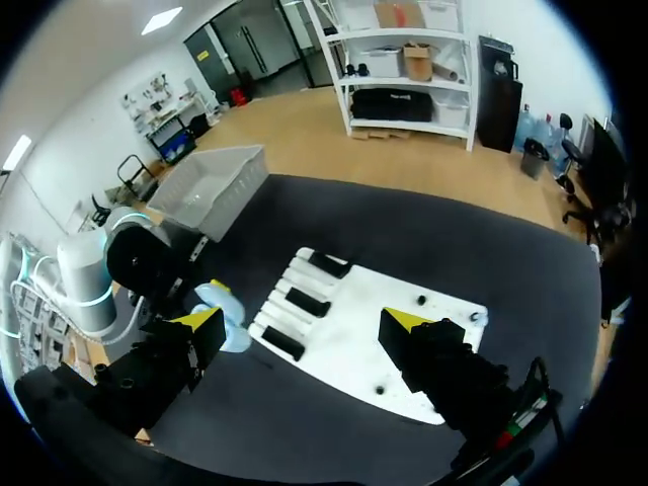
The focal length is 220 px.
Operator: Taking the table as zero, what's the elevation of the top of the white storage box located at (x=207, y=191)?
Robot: It reaches 79 mm.
